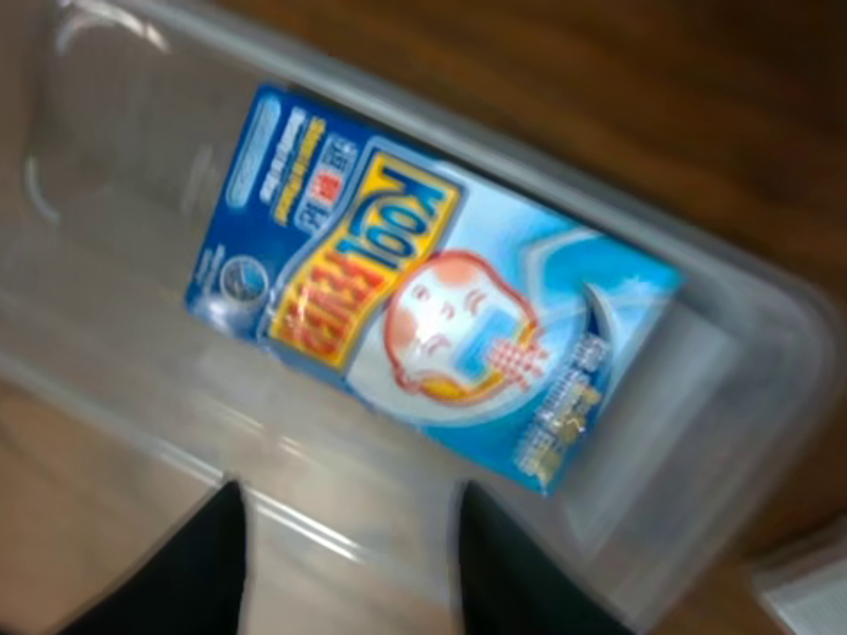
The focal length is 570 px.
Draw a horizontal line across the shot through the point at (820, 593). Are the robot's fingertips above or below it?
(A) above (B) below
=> A
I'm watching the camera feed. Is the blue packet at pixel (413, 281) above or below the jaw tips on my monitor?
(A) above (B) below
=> A
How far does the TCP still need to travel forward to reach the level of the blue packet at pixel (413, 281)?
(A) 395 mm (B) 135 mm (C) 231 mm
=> B
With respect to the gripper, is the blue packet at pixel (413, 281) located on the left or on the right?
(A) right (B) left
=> A
